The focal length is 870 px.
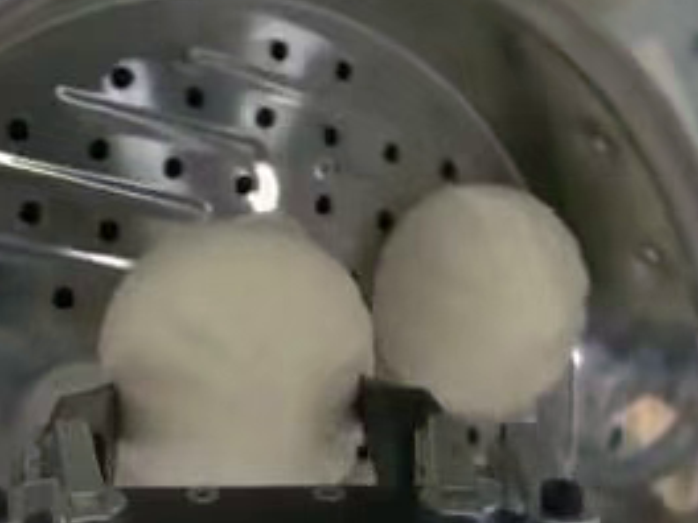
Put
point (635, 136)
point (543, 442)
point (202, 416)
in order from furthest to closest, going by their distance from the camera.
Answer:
point (543, 442)
point (635, 136)
point (202, 416)

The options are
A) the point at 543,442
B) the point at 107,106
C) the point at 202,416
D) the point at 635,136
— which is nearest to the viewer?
the point at 202,416

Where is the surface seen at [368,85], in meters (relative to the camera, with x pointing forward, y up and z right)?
(0.302, 0.061, 0.006)

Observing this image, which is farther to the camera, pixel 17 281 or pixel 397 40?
pixel 397 40

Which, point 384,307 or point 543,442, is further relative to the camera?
point 543,442

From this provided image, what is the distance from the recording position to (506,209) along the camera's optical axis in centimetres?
29.2

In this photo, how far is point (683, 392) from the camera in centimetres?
31.2

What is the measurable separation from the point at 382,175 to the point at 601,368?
10.9 cm

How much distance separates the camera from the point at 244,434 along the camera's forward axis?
8.98 inches

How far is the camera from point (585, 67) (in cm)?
27.4

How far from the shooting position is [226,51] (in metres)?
0.27

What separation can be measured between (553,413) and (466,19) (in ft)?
0.50

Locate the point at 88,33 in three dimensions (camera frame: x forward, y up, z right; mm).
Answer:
(249, 68, -78)

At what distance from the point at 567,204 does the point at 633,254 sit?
0.03 m

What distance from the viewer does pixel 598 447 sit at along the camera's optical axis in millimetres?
339

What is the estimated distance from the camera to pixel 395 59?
306 mm

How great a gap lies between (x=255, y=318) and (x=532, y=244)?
0.335 feet

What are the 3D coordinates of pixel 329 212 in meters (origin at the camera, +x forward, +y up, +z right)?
(0.299, 0.017, -0.008)

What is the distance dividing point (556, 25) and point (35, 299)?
0.565 ft

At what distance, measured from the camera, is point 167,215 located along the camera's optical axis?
0.27m

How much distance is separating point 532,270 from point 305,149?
82mm

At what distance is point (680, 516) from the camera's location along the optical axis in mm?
312

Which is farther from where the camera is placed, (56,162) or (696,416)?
(696,416)
